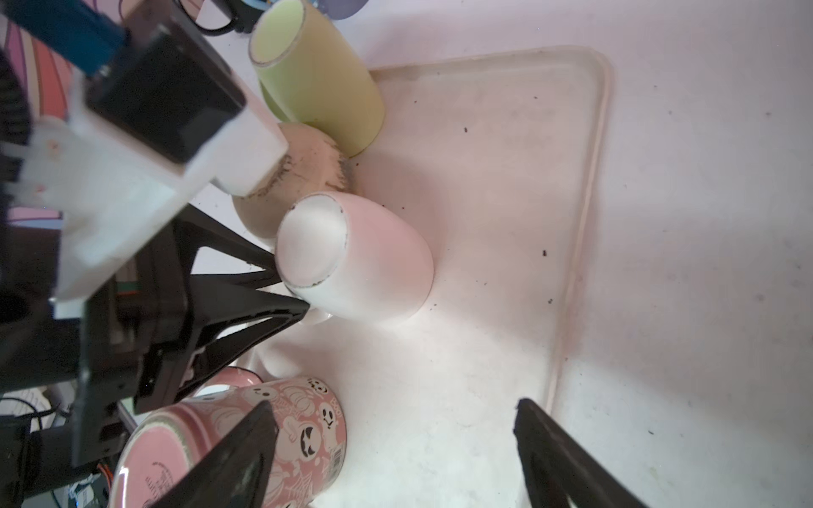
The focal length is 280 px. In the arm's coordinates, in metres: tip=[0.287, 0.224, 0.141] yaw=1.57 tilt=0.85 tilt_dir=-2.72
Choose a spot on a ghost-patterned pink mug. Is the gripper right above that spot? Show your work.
Ghost-patterned pink mug: at (179, 432)
Spot straight below the gripper: (461, 375)
Error right in the image ≈ -0.124 m
Error up in the image ≈ -0.019 m
Image right, in the arm's axes = (cos(yaw), sin(yaw)) = (cos(1.57), sin(1.57)) = (0.001, 1.000)
Image up, in the arm's axes = (-sin(yaw), cos(yaw)) = (-1.000, 0.001)
Move = error right · image right + error up · image up = -0.124 · (0.001, 1.000) + (-0.019) · (-1.000, 0.001) = (0.019, -0.124) m
New position = tip + move = (0.287, 0.224) + (0.019, -0.124) = (0.306, 0.100) m
Distance to move = √(0.019² + (-0.124)²) = 0.125 m
Lined up (within 0.02 m)? 0.125 ≥ 0.02, so no
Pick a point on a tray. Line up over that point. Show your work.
Tray: at (481, 157)
Spot straight below the gripper: (461, 375)
Error right in the image ≈ 0.030 m
Error up in the image ≈ 0.157 m
Image right, in the arm's axes = (cos(yaw), sin(yaw)) = (cos(1.57), sin(1.57)) = (0.001, 1.000)
Image up, in the arm's axes = (-sin(yaw), cos(yaw)) = (-1.000, 0.001)
Move = error right · image right + error up · image up = 0.030 · (0.001, 1.000) + 0.157 · (-1.000, 0.001) = (-0.157, 0.030) m
New position = tip + move = (0.287, 0.224) + (-0.157, 0.030) = (0.130, 0.254) m
Distance to move = √((-0.157)² + 0.030²) = 0.160 m
Lined up before the move (within 0.02 m)? 0.160 ≥ 0.02, so no
